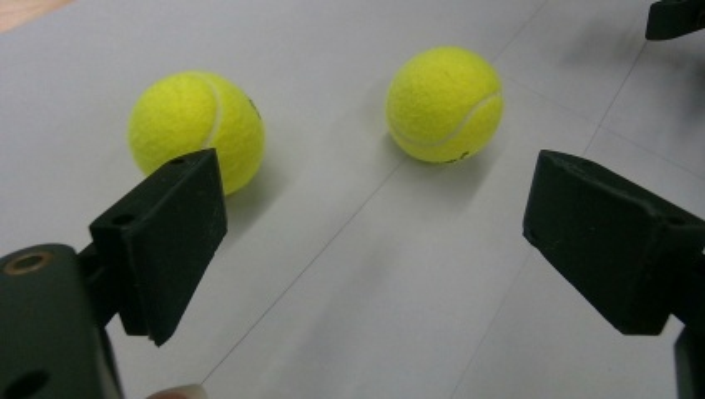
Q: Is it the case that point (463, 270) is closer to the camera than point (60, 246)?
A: nope
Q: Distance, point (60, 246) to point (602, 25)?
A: Best guess: 0.423 metres.
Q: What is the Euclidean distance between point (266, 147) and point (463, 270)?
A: Around 0.136 metres, point to point.
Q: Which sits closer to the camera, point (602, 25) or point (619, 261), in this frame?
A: It looks like point (619, 261) is nearer.
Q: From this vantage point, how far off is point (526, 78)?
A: About 0.281 metres.
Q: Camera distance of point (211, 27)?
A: Somewhere near 0.284 metres.
